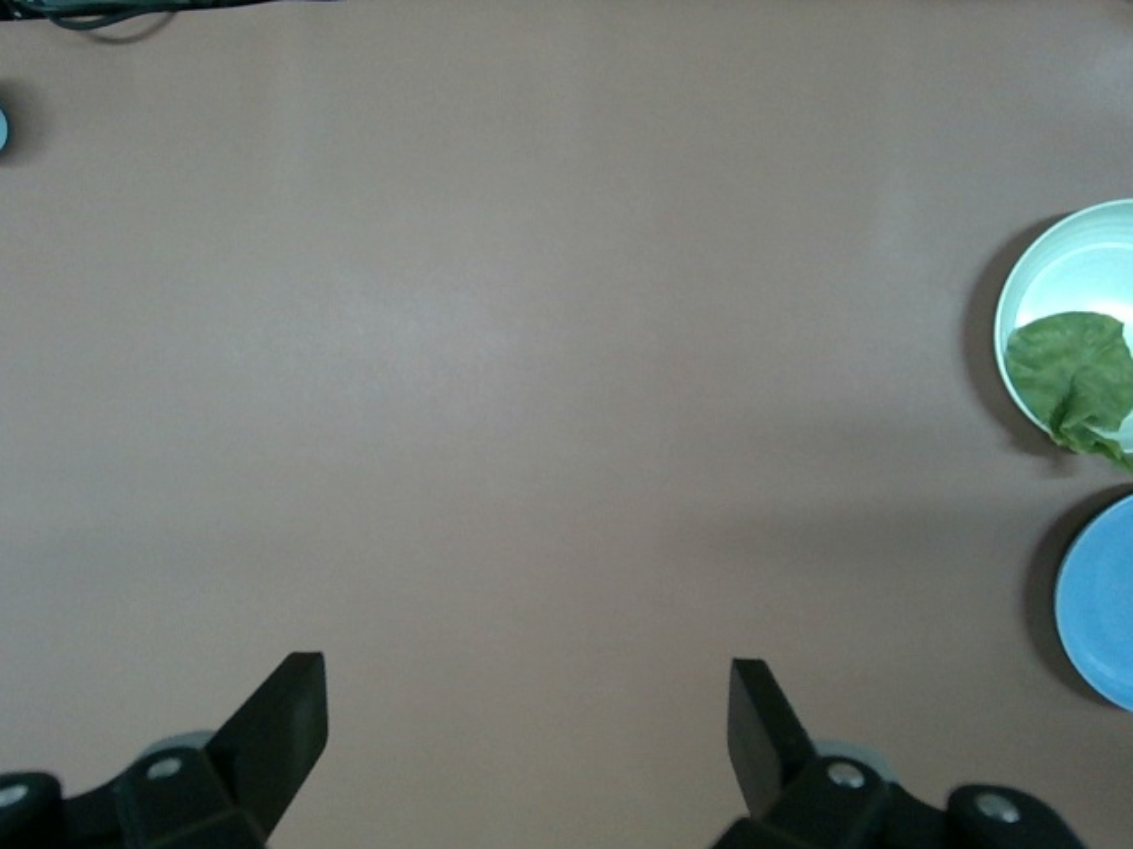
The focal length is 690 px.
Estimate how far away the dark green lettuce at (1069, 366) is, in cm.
57.2
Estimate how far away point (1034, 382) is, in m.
0.55
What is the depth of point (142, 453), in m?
0.63
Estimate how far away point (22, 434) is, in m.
0.64
